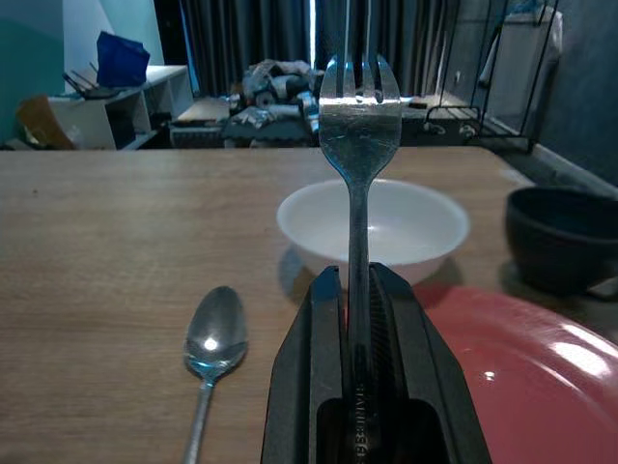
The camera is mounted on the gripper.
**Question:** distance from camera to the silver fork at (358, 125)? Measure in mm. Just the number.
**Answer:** 127

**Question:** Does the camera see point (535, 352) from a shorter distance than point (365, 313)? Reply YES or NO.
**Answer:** NO

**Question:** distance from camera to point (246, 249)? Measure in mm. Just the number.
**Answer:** 345

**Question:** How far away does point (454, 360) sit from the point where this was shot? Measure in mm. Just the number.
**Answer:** 73

